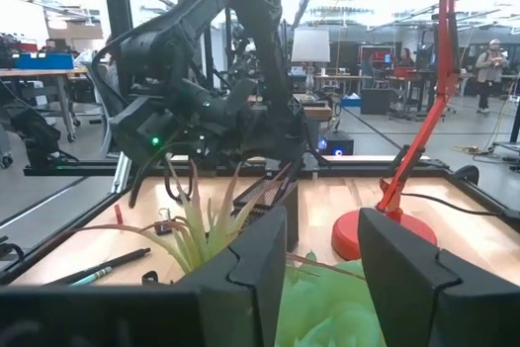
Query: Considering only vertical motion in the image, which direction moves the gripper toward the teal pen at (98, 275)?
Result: down
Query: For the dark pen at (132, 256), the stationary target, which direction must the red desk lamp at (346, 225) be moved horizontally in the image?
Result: left
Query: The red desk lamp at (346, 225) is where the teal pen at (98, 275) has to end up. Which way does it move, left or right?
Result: right
